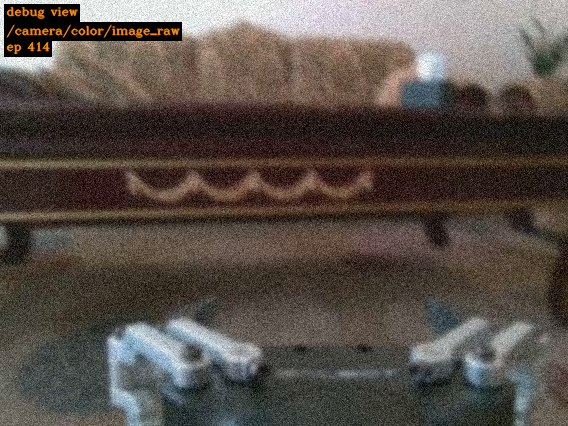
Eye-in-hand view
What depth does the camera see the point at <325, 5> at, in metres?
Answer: The camera is 2.74 m from the point at <325, 5>.
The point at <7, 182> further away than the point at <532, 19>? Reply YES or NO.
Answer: NO
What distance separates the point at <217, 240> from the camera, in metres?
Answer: It's about 1.76 m away.
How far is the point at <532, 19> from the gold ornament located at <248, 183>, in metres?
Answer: 3.03 m or so.
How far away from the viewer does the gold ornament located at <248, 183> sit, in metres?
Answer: Approximately 0.82 m.
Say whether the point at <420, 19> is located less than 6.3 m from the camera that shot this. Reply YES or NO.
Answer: YES
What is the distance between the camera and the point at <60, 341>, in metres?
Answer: Maybe 0.97 m.
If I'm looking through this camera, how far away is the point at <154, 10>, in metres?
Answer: 2.63 m.
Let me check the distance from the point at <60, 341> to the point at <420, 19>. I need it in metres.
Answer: Best guess: 2.79 m.
